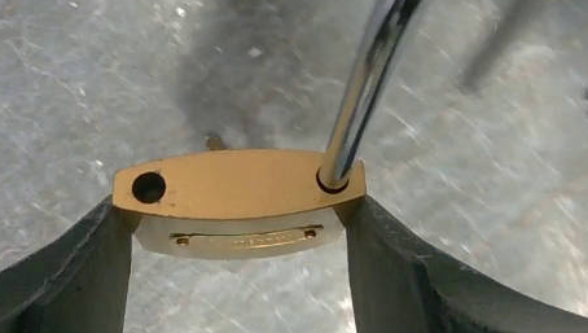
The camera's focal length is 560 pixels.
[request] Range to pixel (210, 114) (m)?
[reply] Maybe 0.186m.
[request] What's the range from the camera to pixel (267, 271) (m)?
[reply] I'd estimate 0.218m.
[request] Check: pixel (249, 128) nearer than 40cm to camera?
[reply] Yes.
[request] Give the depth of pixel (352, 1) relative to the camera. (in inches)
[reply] 6.6in.
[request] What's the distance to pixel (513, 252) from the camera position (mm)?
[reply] Maybe 210mm.
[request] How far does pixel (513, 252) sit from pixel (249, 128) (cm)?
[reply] That's roughly 10.6cm.
